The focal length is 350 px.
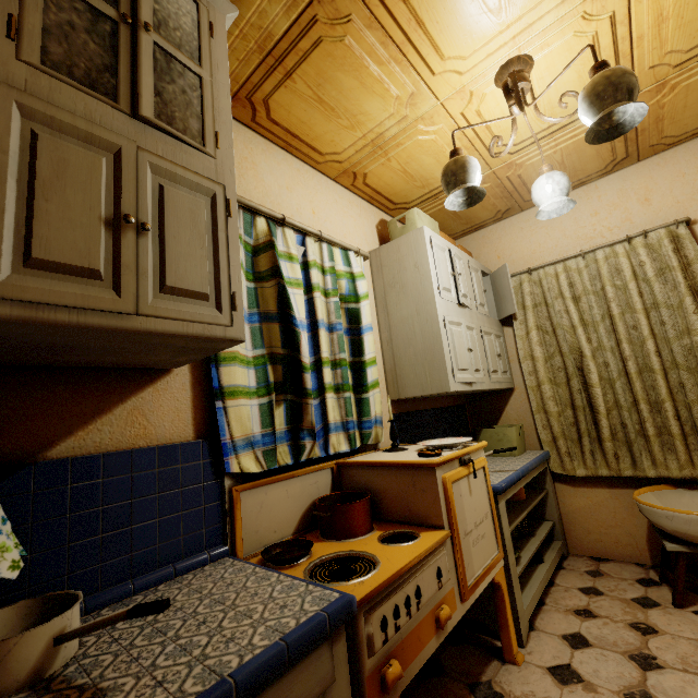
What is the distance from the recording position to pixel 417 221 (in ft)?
8.30

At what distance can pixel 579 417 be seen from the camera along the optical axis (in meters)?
2.74

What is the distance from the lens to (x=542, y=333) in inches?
116

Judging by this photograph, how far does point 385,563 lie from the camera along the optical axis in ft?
3.96

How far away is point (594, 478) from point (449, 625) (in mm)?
2063

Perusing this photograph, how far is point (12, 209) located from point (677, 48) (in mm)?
2885

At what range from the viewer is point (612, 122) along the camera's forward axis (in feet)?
4.71

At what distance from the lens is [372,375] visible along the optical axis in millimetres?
2156

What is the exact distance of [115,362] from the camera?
1.14m

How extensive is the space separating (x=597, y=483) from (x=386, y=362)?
1.93 m

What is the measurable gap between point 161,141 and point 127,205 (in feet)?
0.86

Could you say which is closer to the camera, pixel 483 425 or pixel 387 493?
pixel 387 493

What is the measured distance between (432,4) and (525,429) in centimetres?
294

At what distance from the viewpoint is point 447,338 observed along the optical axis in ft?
7.36

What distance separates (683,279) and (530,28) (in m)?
1.88

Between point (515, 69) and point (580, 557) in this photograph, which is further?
point (580, 557)

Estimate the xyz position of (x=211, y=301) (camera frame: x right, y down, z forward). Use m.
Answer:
(-0.41, -0.14, 1.03)

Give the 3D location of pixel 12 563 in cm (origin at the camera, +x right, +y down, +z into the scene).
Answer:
(-73, 47, 76)

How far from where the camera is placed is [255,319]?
1.71 meters

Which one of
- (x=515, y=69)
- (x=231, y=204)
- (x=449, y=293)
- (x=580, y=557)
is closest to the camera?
(x=231, y=204)

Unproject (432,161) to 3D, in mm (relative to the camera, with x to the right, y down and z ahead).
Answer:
(576, -1291, 2408)

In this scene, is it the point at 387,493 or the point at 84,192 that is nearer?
the point at 84,192

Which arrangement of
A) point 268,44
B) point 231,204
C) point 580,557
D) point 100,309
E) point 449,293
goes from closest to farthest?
point 100,309, point 231,204, point 268,44, point 449,293, point 580,557
